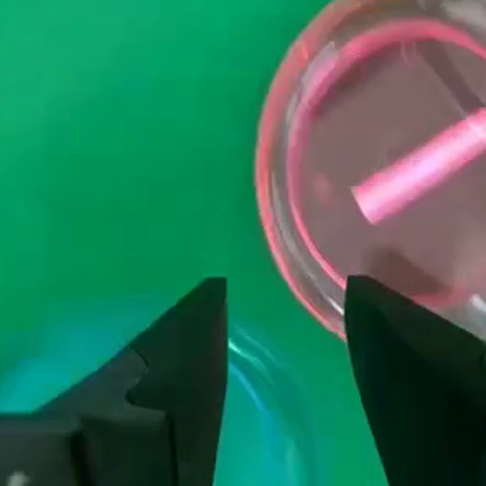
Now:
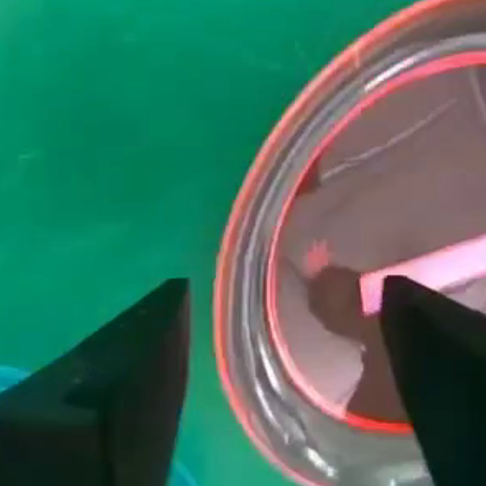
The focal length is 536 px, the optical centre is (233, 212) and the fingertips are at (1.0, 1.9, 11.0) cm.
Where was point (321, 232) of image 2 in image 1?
[320, 162]
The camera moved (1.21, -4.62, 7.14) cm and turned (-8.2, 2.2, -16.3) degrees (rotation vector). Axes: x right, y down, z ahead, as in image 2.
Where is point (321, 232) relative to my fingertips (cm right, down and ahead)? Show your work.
Match in image 1: (320, 162)
Lens distortion: small
Corrected for the turn = (320, 162) rotated by (8.2, -2.2, 16.3) degrees = (322, 109)
Parallax in y = 109 - 232 = -123 px
Pixels from centre = 109 - 212 = -103 px
Depth = (focal length · move down - pixels from centre · move ahead) / parallax = (536 · (-4.62) - (-103) · 7.14) / (-123) = (-2476.32 - (-735.42)) / (-123) = -1740.9 / (-123) = 14.2 cm
Right of the camera = (x - centre x) · depth / focal length = (321 - 233) · 14.2 / 536 = 2.3 cm
Down from the camera = (y - centre y) · depth / focal length = (232 - 212) · 14.2 / 536 = 0.5 cm
From the fingertips = (right, down, depth) - fingertips = (2.3, 0.5, 14.2) - (1.0, 1.9, 11.0) = (1.3, -1.4, 3.2) cm
Between the fingers? no
